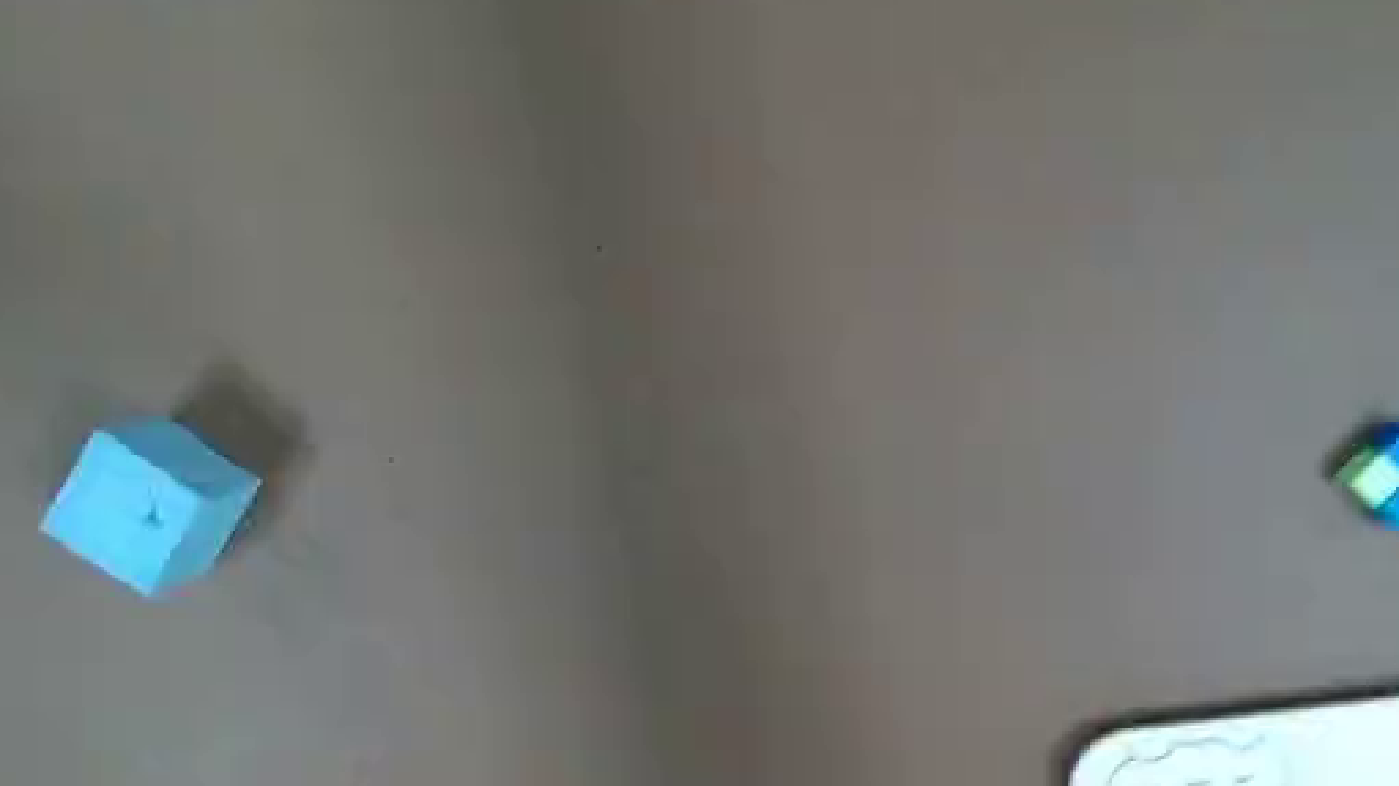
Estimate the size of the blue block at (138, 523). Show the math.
Real size ≈ 7.8 cm
Endpoints: (108, 574), (191, 435)
Apparent size = sqrt((191 - 108)^2 + (574 - 435)^2) = 162 px
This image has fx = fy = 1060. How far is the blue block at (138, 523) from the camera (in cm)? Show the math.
Depth = focal length * real size / apparent size = 1060 * 7.8 / 162 = 51.0 cm
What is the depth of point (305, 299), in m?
0.524
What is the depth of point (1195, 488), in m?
0.545
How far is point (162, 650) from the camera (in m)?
0.567
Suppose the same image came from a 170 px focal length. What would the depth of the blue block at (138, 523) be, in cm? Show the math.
Depth = focal length * real size / apparent size = 170 * 7.8 / 162 = 8.2 cm
